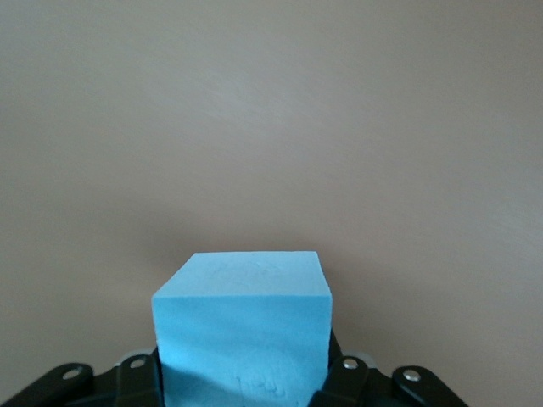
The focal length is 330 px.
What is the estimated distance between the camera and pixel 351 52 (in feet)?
0.794

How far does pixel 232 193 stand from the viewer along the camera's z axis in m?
0.254

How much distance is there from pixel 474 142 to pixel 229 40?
0.199m

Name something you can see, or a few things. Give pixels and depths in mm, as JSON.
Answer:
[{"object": "blue block", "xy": [242, 326], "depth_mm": 112}]

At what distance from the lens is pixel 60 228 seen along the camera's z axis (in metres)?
0.258

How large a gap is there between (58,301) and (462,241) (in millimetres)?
327

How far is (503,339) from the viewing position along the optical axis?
0.263 metres

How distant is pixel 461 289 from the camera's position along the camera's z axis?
0.259m

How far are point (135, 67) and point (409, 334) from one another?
0.977 feet

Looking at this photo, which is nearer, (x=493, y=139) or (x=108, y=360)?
(x=493, y=139)

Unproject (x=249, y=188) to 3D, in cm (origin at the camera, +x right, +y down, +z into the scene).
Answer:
(-1.9, -1.4, 25.4)

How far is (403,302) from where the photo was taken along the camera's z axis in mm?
261

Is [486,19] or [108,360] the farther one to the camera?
[108,360]

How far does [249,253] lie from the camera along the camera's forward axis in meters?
0.167

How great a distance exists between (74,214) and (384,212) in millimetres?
243

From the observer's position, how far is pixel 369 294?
26.1 cm

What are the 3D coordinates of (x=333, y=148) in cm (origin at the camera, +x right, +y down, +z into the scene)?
(4.5, -4.4, 25.0)
